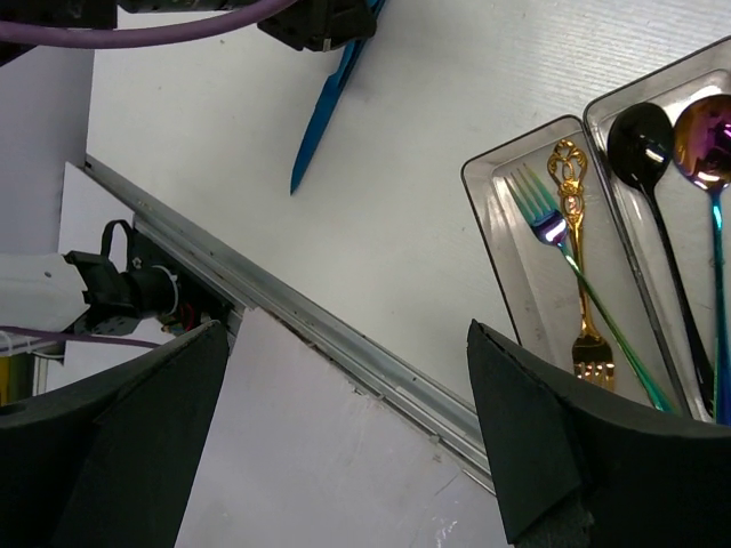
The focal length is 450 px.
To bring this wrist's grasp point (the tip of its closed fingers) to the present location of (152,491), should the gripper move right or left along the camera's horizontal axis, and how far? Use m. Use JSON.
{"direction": "left", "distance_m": 0.040}

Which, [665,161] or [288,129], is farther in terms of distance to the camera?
[288,129]

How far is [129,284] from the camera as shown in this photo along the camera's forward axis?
0.503 meters

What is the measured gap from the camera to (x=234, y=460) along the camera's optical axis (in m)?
0.577

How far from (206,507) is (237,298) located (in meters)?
0.330

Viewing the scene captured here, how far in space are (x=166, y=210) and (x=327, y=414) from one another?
1.104 feet

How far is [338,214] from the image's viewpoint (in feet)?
1.409

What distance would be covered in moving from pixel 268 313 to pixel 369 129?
0.753 feet

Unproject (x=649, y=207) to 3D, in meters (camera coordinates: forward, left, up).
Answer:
(0.293, -0.188, 0.049)

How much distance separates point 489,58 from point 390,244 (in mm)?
168

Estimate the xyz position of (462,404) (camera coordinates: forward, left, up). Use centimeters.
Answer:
(39.4, -8.5, -10.9)

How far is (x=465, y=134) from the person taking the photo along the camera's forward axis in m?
0.353

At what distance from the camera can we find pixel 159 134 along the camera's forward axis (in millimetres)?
559

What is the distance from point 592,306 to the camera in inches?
12.66

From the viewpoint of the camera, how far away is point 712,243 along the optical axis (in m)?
0.278

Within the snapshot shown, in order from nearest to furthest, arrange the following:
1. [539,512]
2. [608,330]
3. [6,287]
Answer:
1. [539,512]
2. [608,330]
3. [6,287]

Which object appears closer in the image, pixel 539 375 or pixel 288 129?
pixel 539 375

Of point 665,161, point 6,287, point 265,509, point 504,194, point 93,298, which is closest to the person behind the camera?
point 665,161

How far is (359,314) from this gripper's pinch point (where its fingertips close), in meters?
0.287

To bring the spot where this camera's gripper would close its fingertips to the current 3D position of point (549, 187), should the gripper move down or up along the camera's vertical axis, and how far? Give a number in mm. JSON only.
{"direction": "up", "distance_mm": 84}

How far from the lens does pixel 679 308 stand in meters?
0.292

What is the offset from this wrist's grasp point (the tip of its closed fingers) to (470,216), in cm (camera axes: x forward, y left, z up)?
(21.2, -9.0, 6.9)

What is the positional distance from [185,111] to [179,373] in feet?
1.643

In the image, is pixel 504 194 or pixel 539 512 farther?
pixel 504 194

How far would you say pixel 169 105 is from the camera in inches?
21.24

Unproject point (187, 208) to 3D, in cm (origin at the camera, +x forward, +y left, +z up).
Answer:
(55.1, 22.0, 9.0)

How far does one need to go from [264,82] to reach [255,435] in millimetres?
404
